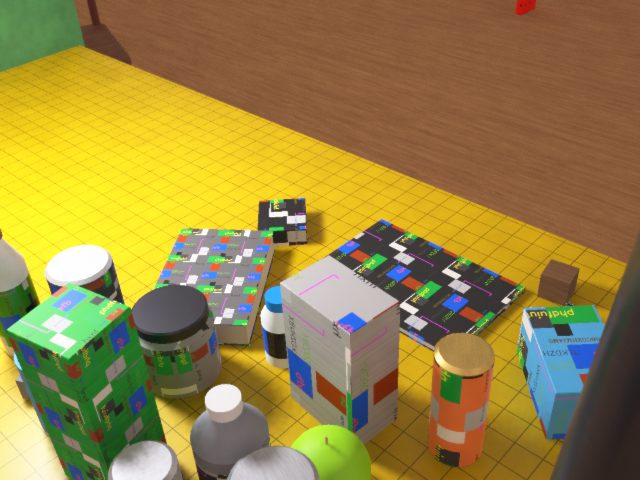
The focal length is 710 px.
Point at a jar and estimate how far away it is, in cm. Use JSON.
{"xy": [177, 340], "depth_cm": 72.1}
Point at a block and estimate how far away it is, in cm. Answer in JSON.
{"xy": [558, 282], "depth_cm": 85.0}
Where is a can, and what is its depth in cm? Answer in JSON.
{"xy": [459, 398], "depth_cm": 62.3}
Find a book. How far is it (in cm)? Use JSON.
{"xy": [428, 283], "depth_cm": 89.5}
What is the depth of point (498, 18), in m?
3.685
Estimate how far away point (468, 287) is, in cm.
88.5
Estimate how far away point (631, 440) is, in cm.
26.3
